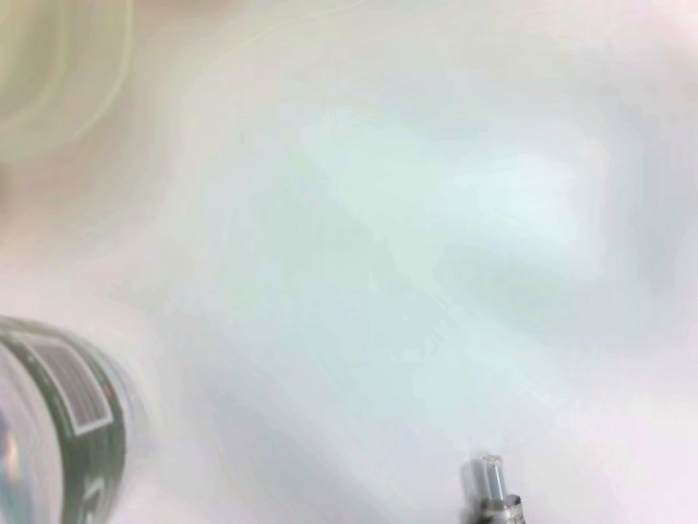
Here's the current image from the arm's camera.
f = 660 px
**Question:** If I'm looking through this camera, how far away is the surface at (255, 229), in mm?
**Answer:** 192 mm

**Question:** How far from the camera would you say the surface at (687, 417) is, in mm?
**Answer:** 201 mm

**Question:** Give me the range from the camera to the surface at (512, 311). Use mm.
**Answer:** 199 mm

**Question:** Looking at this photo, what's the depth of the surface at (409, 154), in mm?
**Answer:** 202 mm

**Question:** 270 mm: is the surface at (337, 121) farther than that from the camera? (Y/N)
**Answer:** N

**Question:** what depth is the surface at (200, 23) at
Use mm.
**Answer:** 200 mm

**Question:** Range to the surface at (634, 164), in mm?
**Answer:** 211 mm

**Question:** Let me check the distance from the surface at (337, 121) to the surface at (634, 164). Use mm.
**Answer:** 94 mm

